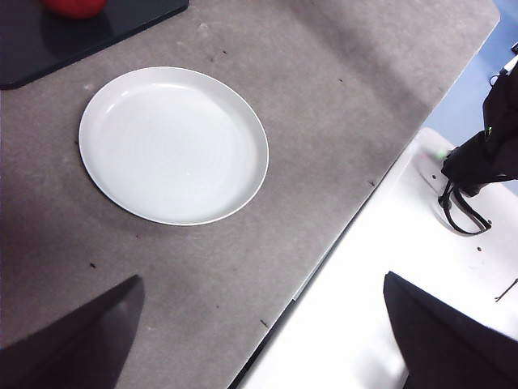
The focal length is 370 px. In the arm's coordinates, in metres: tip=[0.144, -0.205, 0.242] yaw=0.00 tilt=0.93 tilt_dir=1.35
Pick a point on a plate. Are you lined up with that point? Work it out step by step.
Plate: at (173, 145)
Spot straight below the gripper: (192, 364)
Gap right in the image ≈ -0.042 m
Gap up in the image ≈ 0.206 m
Image right, in the arm's axes = (cos(yaw), sin(yaw)) = (cos(0.00), sin(0.00)) = (1.000, 0.000)
Image up, in the arm's axes = (-sin(yaw), cos(yaw)) = (0.000, 1.000)
Move = gap right * image right + gap up * image up = -0.042 * (1.000, 0.000) + 0.206 * (0.000, 1.000) = (-0.042, 0.206) m
New position = tip + move = (0.144, -0.205) + (-0.042, 0.206) = (0.102, 0.001) m
Length of the move = sqrt((-0.042)^2 + 0.206^2) = 0.210 m
Lined up (within 0.02 m)? 0.210 >= 0.02, so no
